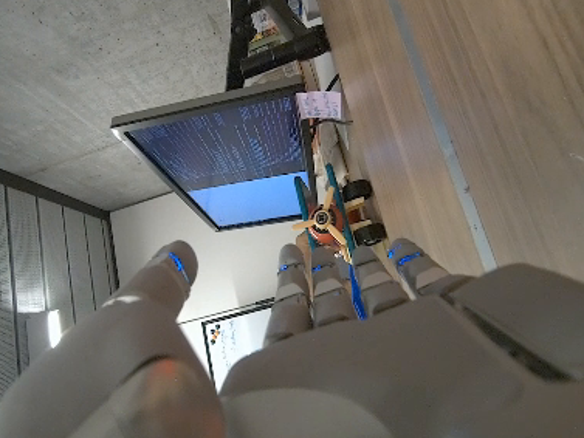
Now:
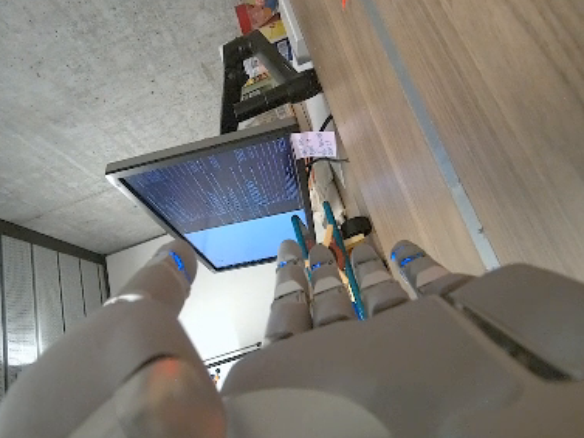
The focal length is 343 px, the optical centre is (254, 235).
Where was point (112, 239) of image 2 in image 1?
[116, 195]
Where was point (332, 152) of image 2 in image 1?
[337, 114]
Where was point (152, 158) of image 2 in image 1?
[157, 113]
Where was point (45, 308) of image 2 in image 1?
[52, 265]
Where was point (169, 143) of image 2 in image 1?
[174, 99]
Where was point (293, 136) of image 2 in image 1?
[299, 96]
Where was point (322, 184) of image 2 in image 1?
[327, 147]
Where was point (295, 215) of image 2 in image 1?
[297, 177]
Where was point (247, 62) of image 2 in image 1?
[254, 16]
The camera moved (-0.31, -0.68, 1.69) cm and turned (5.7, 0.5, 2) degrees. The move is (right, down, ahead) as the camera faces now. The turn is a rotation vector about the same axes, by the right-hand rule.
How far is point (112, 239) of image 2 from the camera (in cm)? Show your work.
Same point in image 1: (116, 195)
Lens distortion: small
With the camera's turn undone = (116, 195) rotated by (-5.7, -0.5, -2) degrees = (113, 234)
Disparity in y = 234 − 239 = -5 px, too small to triangulate
Depth ≈ 226.7 cm
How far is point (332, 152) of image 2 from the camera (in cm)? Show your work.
Same point in image 1: (337, 114)
Lens distortion: small, but non-square pixels can throw off triangulation
Depth ≈ 62.4 cm
